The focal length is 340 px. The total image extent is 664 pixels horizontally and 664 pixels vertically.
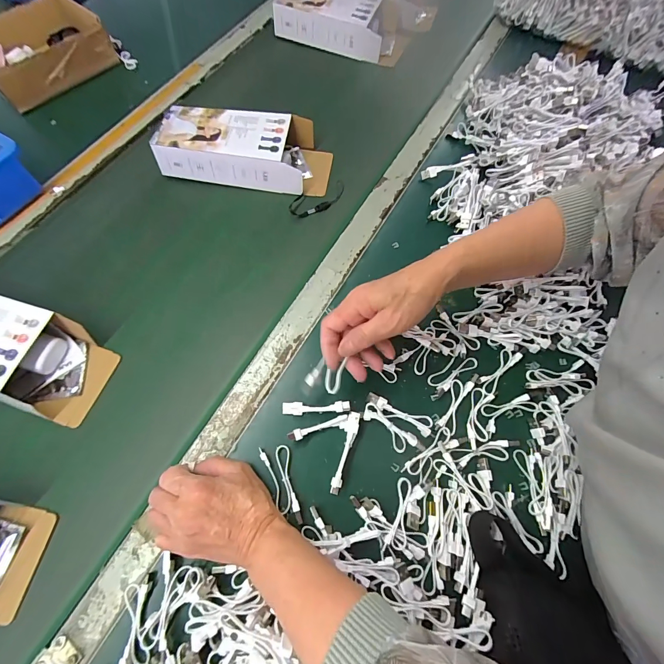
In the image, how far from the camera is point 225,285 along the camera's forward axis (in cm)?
48.3

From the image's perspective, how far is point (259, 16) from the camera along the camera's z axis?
665 mm

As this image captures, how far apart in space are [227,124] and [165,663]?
631 millimetres

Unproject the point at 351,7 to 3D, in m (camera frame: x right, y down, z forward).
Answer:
(0.035, -0.600, 0.620)

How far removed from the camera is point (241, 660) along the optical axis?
10.92 inches

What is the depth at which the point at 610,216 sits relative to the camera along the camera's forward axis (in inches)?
11.64

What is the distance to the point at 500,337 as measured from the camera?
401 millimetres

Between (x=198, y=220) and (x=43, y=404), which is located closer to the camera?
(x=43, y=404)

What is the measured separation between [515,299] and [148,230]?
0.53 meters

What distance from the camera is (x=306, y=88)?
70.9cm

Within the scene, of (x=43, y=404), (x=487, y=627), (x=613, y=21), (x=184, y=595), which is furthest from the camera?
(x=613, y=21)

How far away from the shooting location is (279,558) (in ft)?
0.89

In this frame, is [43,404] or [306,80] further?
[306,80]

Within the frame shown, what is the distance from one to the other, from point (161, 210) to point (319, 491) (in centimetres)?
46.5

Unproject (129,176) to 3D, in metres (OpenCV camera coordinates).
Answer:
(-0.320, -0.247, 0.532)

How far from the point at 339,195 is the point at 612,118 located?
41.4cm

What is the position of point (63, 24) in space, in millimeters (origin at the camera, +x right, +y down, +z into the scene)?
(-527, -601, 658)

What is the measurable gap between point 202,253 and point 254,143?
17.6cm

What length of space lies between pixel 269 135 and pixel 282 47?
32.8cm

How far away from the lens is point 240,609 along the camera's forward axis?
0.30 meters

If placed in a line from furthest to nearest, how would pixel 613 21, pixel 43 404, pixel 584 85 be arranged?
pixel 613 21 > pixel 584 85 > pixel 43 404

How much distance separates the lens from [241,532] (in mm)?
296

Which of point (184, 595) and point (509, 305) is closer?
point (184, 595)
